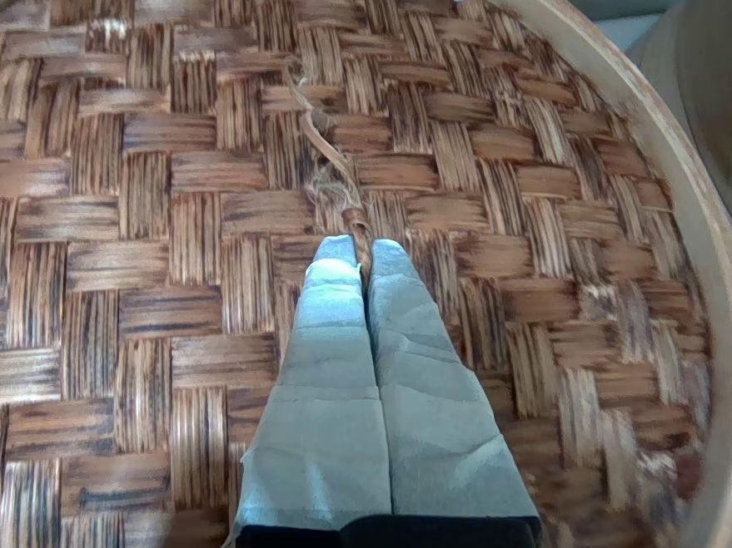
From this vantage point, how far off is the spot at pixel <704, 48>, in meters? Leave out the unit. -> 0.251
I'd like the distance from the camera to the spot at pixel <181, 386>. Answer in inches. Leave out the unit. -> 5.2
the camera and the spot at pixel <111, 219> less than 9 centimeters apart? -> No.
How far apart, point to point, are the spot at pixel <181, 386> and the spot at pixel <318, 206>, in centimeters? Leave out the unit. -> 6.1
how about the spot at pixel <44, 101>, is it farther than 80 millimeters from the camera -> Yes.
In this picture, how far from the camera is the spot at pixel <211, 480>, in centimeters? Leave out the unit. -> 12.8
